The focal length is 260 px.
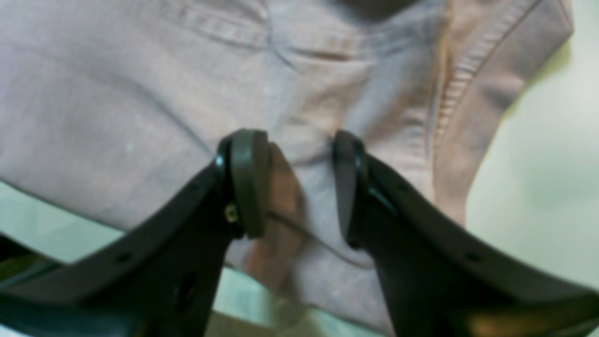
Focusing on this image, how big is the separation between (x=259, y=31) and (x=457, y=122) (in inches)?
3.77

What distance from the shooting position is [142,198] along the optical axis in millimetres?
118

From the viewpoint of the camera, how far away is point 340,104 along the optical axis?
0.11 meters

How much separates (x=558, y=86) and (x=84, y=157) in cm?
22.0

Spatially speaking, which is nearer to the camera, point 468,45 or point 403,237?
point 403,237

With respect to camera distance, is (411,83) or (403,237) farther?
(411,83)

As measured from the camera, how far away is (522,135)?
0.381 feet

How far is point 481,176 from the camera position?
0.12 meters

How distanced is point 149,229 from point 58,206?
0.10 m

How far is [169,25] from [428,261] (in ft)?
0.46

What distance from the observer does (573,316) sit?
0.04 meters

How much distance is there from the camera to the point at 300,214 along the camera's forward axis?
108mm

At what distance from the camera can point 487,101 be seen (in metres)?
0.11

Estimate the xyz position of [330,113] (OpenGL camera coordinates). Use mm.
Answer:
(13, 24, -112)

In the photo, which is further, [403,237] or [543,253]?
[543,253]

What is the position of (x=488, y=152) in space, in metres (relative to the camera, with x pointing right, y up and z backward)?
(0.086, 0.008, -0.117)

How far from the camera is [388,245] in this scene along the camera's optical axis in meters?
0.08

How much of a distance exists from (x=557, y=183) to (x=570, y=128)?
0.03 m

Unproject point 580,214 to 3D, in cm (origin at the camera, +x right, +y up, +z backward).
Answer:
(13.1, -2.1, -11.7)

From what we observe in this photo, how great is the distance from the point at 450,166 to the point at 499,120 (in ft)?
0.11

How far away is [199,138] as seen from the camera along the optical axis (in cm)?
11.6
